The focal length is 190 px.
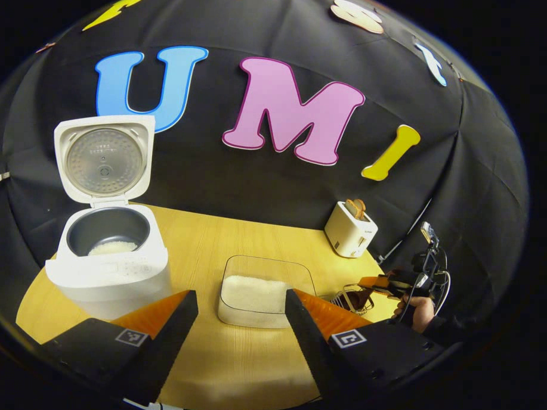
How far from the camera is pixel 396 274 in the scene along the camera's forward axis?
29.4 cm

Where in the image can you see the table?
[213,359]

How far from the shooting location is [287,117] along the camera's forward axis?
0.46 m

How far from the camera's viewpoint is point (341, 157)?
0.57 metres

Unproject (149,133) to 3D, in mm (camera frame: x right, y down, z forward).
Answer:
(-260, -182, 322)

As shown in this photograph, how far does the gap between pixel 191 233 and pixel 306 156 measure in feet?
1.55

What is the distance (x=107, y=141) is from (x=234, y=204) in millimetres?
485

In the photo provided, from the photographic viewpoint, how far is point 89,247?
0.29 meters

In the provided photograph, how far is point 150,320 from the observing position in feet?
0.25

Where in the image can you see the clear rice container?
(264, 290)

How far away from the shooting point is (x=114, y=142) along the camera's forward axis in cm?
28.3

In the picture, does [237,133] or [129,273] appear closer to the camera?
[129,273]

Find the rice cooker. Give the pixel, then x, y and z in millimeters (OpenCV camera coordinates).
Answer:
(107, 269), at (-235, 108, 183)

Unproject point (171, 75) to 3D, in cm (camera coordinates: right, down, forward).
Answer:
(-22.8, -36.5, 31.5)

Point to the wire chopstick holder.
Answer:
(348, 299)

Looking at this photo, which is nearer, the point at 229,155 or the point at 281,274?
the point at 281,274

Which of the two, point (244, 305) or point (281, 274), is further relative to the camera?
point (281, 274)

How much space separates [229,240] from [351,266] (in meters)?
0.48

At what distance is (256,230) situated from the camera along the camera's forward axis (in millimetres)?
734

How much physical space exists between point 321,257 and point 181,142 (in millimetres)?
645

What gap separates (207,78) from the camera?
34.6 centimetres
